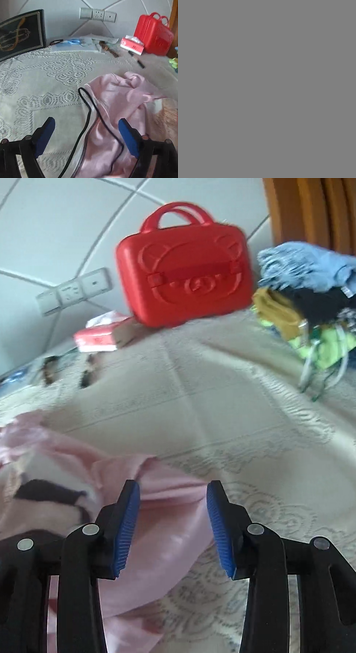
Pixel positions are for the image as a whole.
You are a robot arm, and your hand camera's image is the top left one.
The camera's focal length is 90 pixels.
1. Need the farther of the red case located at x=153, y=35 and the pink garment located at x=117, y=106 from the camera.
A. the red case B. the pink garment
A
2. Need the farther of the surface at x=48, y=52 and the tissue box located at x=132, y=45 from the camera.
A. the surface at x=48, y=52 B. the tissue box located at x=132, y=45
B
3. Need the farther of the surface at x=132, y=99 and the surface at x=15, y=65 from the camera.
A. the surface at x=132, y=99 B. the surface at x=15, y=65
B
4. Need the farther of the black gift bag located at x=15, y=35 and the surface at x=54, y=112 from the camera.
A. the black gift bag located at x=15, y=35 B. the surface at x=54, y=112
A
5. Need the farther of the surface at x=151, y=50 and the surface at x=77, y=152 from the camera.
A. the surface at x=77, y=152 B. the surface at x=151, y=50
B
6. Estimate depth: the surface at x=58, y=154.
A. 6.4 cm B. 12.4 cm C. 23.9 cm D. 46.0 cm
B
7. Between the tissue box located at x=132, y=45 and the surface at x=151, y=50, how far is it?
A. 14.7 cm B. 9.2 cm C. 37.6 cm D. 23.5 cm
A
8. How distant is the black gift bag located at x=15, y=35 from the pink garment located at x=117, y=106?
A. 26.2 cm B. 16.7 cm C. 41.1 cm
C
